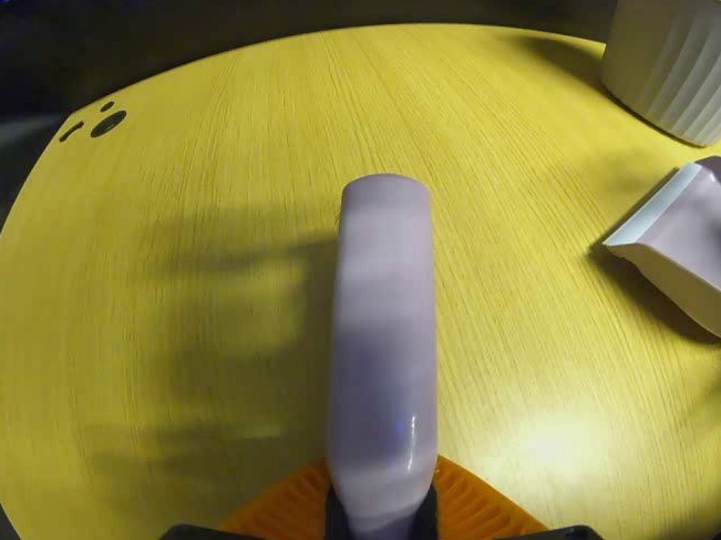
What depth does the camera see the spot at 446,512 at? 80 mm
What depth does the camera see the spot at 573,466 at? 126 mm
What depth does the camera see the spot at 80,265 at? 205 mm
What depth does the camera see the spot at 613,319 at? 161 mm
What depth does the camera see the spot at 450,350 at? 162 mm
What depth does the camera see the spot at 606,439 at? 130 mm
